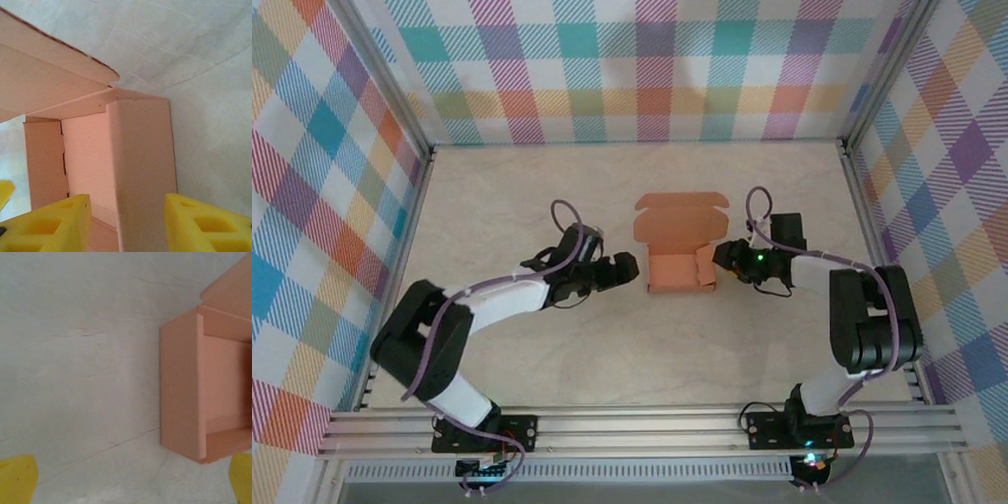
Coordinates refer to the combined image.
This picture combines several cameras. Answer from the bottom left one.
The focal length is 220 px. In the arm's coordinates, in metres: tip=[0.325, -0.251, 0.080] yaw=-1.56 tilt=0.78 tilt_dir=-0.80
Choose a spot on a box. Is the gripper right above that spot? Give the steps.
Box: pixel (222, 389)
Going straight down, the gripper lands at: (79, 442)
Error right in the picture ≈ 0.154 m
Error up in the picture ≈ 0.035 m
Picture right, in the arm's axes = (cos(yaw), sin(yaw)) = (cos(-1.56), sin(-1.56)) = (0.011, -1.000)
Picture up, in the arm's axes = (-sin(yaw), cos(yaw)) = (1.000, 0.011)
Move = error right × picture right + error up × picture up = 0.154 × (0.011, -1.000) + 0.035 × (1.000, 0.011) = (0.037, -0.154) m
New position = tip + move = (0.325, -0.251) + (0.037, -0.154) = (0.362, -0.405) m
Distance to move = √(0.037² + (-0.154)²) = 0.158 m
Lined up (within 0.02 m)? 0.158 ≥ 0.02, so no
